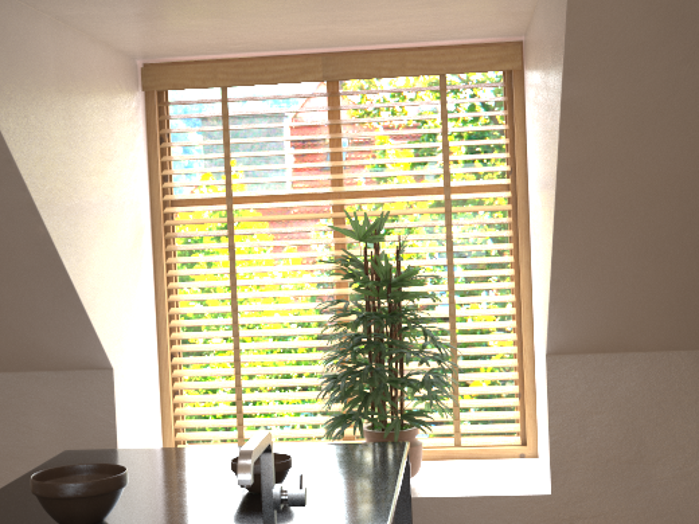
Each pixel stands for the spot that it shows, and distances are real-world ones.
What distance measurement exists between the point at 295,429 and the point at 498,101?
1.49 meters

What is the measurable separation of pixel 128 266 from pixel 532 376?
1564 mm

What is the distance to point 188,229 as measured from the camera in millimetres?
4683

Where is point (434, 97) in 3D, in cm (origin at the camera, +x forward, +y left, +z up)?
(458, -33, 63)

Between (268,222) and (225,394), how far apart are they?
690 millimetres

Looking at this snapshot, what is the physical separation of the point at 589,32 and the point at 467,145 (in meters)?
1.64

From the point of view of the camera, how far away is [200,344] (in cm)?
461

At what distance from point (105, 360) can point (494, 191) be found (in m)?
1.60

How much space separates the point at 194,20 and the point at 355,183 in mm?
1120

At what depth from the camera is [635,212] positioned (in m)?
3.32

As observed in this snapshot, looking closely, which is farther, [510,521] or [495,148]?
[495,148]

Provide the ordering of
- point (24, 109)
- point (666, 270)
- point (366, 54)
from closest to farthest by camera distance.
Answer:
point (24, 109) → point (666, 270) → point (366, 54)

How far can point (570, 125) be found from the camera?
3058 mm

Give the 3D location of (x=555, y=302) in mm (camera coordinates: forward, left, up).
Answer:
(3672, -635, -126)

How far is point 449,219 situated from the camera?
4.46 meters

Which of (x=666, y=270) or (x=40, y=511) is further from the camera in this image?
(x=666, y=270)

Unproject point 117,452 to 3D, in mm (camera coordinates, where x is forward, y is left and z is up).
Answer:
(3374, 660, -541)

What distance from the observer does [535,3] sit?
12.1 ft

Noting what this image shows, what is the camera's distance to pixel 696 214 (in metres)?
3.32

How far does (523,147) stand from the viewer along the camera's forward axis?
4483mm

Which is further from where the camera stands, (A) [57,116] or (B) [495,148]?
(B) [495,148]

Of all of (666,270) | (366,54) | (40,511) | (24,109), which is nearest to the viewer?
(40,511)

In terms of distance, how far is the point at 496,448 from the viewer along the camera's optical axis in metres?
4.54
